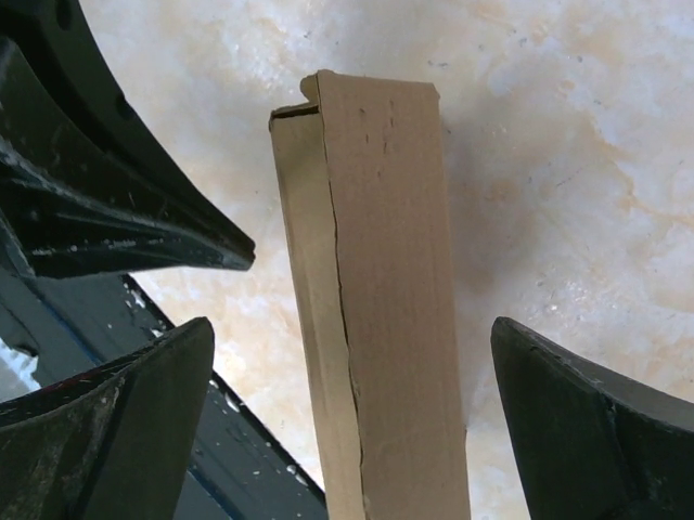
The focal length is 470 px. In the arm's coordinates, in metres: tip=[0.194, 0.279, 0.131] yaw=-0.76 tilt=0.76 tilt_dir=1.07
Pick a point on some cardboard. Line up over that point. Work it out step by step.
Cardboard: at (356, 141)
Going straight down, the gripper lands at: (352, 327)
Offset right in the picture ≈ 0.002 m
Offset up in the picture ≈ 0.057 m
Picture right, in the arm's axes = (cos(yaw), sin(yaw)) = (cos(-0.76), sin(-0.76)) = (0.725, -0.689)
Picture up, in the arm's axes = (-sin(yaw), cos(yaw)) = (0.689, 0.725)
Move = offset right · picture right + offset up · picture up = 0.002 · (0.725, -0.689) + 0.057 · (0.689, 0.725) = (0.041, 0.040) m
Target = tip + move = (0.194, 0.279) + (0.041, 0.040) = (0.235, 0.319) m
Length of the move = √(0.041² + 0.040²) = 0.057 m
Lined up before the move (within 0.02 m)? 0.057 ≥ 0.02, so no
